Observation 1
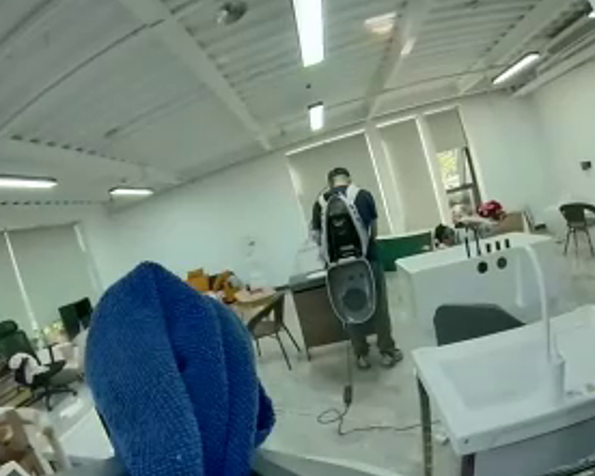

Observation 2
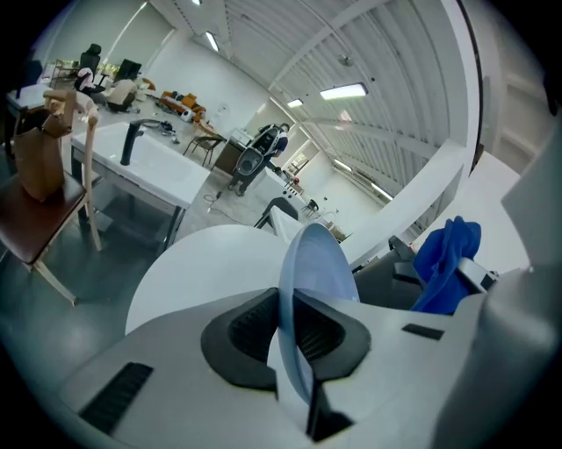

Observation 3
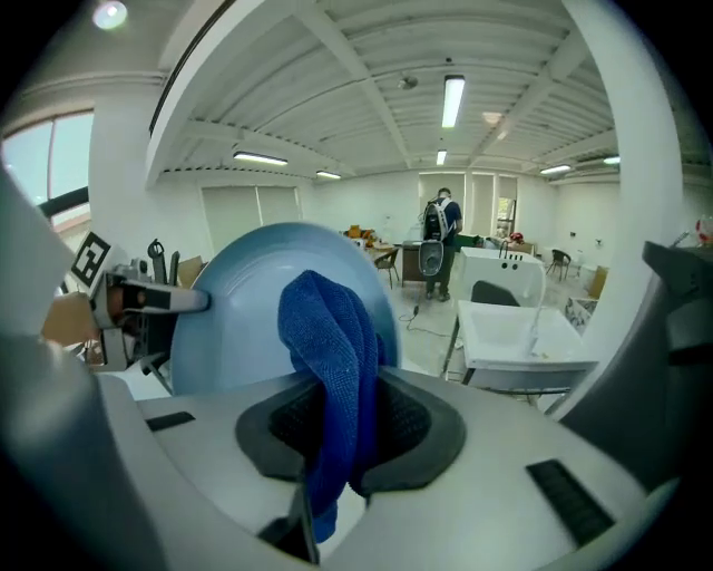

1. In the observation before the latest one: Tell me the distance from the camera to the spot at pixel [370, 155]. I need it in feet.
About 10.1 feet
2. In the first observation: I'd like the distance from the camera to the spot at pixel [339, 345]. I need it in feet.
About 10.2 feet
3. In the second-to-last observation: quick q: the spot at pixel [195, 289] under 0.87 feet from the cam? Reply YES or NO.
YES
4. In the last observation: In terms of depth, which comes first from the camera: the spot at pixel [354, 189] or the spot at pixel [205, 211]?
The spot at pixel [205, 211]
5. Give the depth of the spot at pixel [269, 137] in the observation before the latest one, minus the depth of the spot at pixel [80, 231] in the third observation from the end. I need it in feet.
-10.0 feet
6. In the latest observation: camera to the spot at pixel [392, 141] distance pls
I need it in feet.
About 9.6 feet
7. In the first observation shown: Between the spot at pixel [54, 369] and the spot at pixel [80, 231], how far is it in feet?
About 8.8 feet
